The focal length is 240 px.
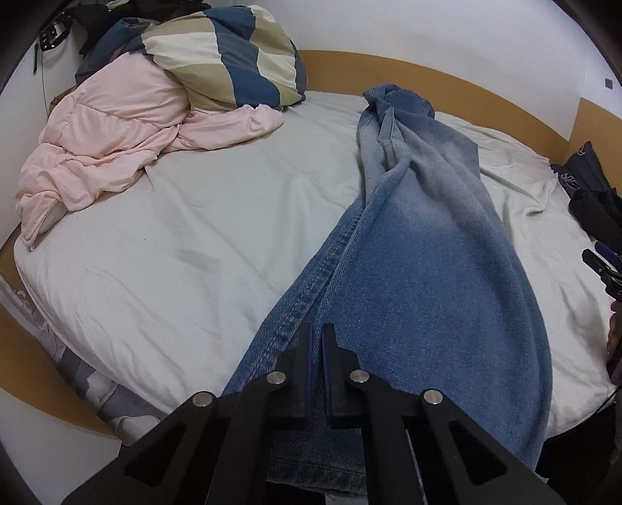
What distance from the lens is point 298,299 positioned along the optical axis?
0.155m

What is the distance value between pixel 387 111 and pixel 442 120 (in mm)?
522

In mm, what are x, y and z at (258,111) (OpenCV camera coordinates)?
(-109, -318, 410)

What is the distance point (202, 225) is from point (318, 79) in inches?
38.40

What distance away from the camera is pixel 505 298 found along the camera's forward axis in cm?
16.2

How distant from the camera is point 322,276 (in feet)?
0.544

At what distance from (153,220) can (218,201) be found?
0.088 m

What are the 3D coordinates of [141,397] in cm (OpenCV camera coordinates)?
(-13.2, 10.2, 12.9)

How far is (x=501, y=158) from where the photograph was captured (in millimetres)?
529

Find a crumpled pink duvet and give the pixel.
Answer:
[105,132]

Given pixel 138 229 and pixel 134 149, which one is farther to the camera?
pixel 134 149

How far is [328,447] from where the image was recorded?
3.99 inches

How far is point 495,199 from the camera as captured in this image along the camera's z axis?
32.6cm

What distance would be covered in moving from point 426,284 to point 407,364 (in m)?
0.071

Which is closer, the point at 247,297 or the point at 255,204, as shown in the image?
the point at 247,297

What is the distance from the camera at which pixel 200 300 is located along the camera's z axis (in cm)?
17.3

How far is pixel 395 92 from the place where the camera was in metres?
0.543

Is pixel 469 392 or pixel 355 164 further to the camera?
pixel 355 164
